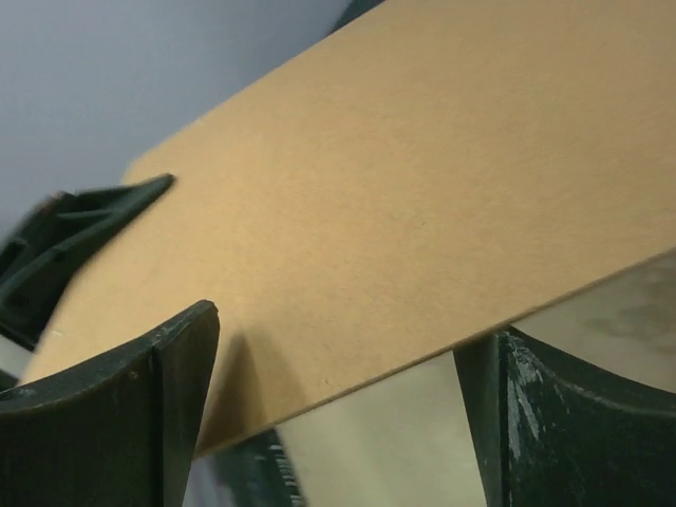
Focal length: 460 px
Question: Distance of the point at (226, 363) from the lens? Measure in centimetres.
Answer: approximately 15.8 centimetres

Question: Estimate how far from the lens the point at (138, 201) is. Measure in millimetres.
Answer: approximately 285 millimetres

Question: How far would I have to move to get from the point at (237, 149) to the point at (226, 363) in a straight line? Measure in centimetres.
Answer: approximately 15.7 centimetres

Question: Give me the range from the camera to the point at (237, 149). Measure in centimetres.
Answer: approximately 27.6 centimetres

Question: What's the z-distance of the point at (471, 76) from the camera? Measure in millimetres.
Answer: approximately 201 millimetres

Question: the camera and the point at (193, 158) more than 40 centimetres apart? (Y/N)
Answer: N

